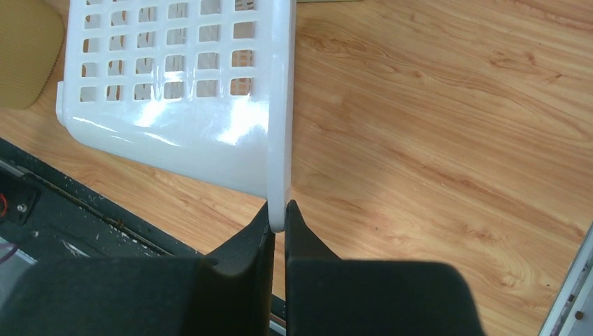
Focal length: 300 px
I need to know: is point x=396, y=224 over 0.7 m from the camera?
No.
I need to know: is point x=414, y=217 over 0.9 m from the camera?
No.
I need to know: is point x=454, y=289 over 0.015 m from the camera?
Yes.
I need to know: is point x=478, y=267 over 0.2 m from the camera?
Yes.
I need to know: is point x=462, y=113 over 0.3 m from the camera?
Yes.
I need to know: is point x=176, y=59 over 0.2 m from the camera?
No.
